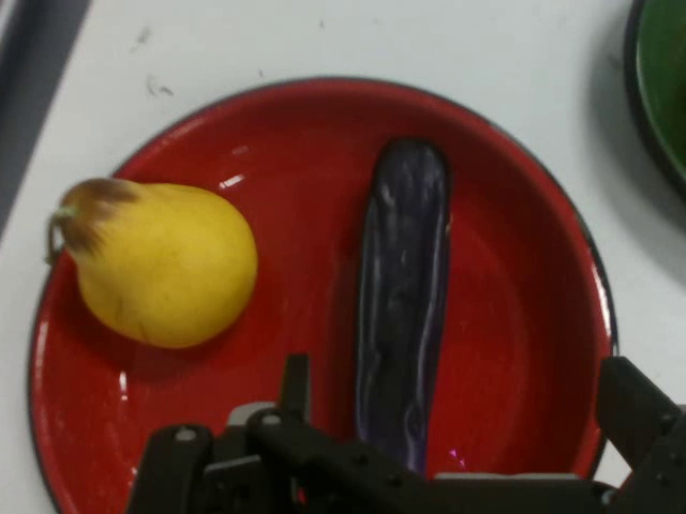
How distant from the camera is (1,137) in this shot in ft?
1.184

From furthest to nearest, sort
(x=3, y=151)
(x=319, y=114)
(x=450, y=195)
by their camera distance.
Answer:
1. (x=3, y=151)
2. (x=319, y=114)
3. (x=450, y=195)

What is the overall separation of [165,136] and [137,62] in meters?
0.090

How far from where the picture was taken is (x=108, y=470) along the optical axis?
0.273m

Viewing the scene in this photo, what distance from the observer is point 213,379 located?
0.295 metres

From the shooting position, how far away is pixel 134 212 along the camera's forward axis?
9.36 inches

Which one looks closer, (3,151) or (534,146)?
(534,146)

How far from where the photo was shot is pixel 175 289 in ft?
0.818

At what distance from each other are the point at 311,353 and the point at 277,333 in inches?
0.75

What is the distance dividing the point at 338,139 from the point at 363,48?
0.210ft

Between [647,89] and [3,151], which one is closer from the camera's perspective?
[647,89]

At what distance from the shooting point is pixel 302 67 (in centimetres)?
34.8

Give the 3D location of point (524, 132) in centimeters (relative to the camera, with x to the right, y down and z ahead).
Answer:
(8.8, -6.1, 31.8)

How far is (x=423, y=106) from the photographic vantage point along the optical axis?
292 mm

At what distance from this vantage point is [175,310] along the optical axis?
252 mm

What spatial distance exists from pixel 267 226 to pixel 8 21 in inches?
8.62

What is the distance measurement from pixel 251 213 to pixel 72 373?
108mm

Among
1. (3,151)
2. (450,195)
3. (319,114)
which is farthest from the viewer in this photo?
(3,151)

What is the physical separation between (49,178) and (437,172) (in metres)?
0.209

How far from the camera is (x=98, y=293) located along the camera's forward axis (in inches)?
9.99

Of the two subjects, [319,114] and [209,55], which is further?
[209,55]

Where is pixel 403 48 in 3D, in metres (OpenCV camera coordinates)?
(0.032, -0.110, 0.344)

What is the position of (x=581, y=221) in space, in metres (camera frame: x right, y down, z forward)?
(0.097, -0.014, 0.265)
